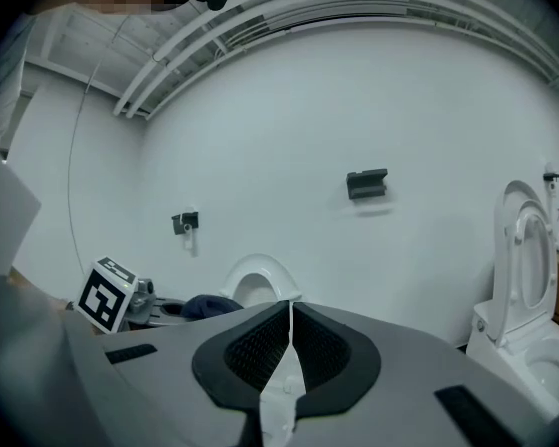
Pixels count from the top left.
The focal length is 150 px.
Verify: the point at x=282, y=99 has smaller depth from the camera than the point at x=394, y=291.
No
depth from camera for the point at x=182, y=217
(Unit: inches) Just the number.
35.5
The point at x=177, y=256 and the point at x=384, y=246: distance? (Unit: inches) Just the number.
54.0
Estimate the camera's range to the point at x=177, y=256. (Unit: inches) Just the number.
42.0
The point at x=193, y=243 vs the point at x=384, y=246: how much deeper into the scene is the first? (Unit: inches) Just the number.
16.2
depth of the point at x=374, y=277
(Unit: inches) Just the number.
23.4
